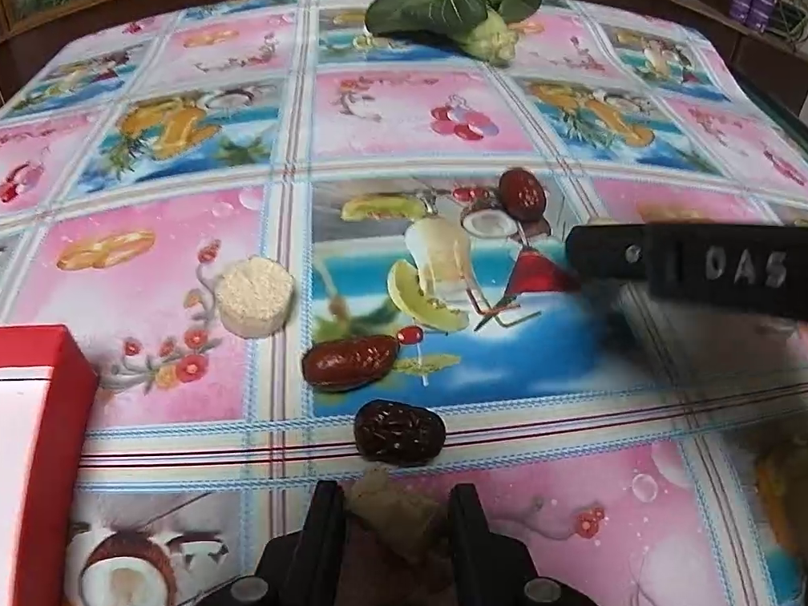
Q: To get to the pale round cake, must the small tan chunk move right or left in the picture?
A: left
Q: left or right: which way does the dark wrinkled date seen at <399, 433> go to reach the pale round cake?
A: left
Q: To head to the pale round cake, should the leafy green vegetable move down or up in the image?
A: down
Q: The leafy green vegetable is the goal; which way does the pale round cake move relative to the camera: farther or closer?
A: farther
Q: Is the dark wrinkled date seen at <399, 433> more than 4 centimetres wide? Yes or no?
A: no
